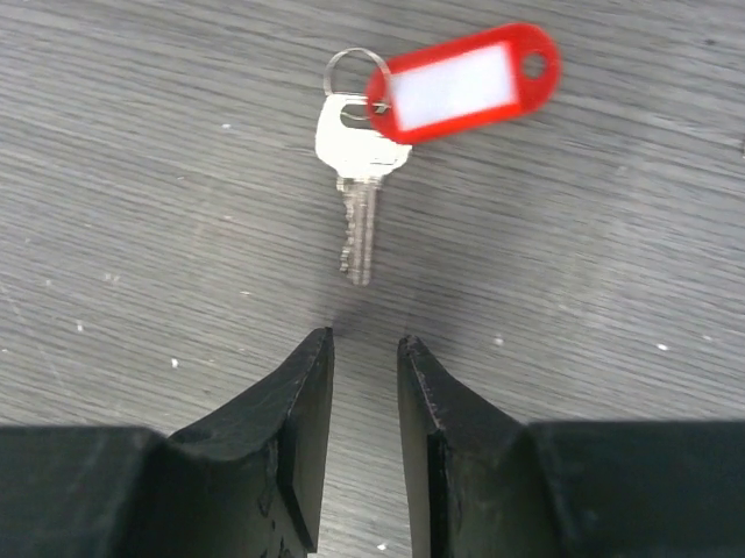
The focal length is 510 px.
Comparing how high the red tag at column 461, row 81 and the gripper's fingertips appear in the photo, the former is higher.
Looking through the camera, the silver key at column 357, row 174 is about 0.137 metres away.
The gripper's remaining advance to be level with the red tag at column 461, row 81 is 0.038 metres.
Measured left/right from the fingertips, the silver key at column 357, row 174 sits 0.001 metres left.
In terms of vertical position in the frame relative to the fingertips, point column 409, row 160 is further up.
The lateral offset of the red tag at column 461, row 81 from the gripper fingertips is 0.025 metres right.
